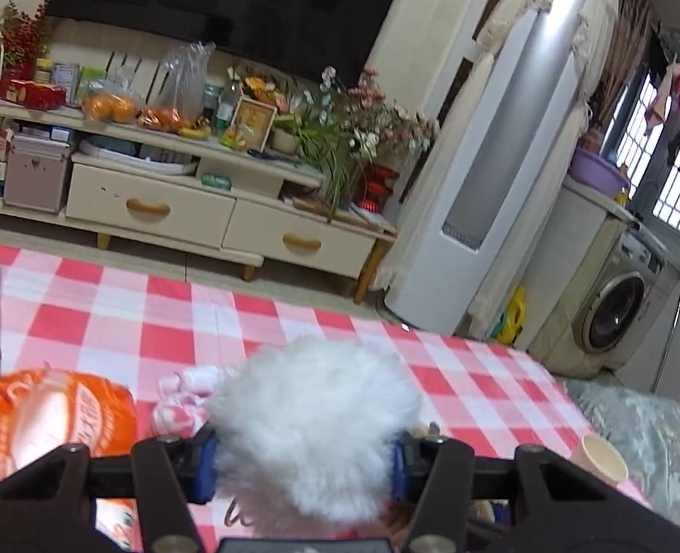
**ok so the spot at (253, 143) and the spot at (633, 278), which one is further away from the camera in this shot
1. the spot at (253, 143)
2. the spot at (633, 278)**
2.

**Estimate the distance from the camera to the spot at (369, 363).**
0.4 feet

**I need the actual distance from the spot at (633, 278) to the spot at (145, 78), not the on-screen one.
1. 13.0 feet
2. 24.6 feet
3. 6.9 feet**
3.

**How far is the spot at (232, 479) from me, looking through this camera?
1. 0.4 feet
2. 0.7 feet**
1.

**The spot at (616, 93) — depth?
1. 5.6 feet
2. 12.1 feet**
1.

